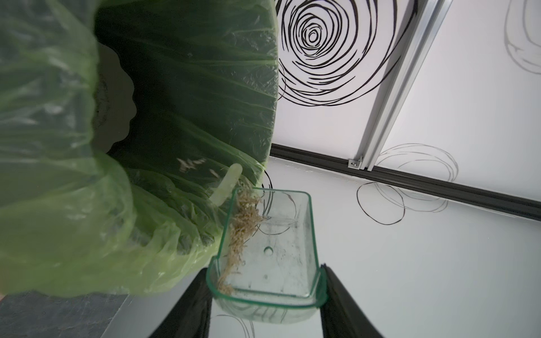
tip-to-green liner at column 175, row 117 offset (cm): left 12.4, up 3.1, forward 19.6
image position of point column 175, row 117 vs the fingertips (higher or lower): higher
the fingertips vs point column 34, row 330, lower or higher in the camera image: higher
